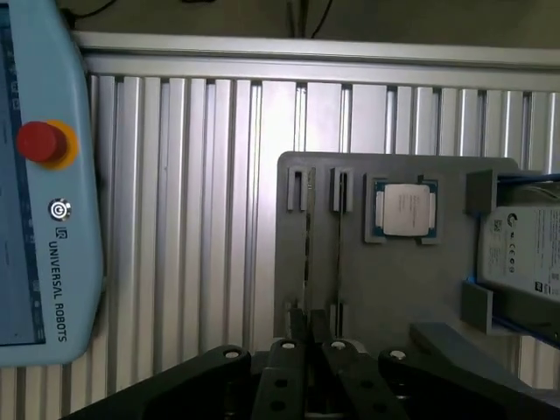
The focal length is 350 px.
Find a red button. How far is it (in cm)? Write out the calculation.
Location: (41, 142)
Edge pixels: (42, 122), (42, 162)
Size in pixels = 162 - 122 = 40 px
True size: about 2.8 cm
Distance = focal length * true size / size in pixels = 350 * 2.8 / 40 = 24.5 cm
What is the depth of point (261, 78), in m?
0.30
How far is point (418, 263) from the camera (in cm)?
29.2
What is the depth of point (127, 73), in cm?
30.1
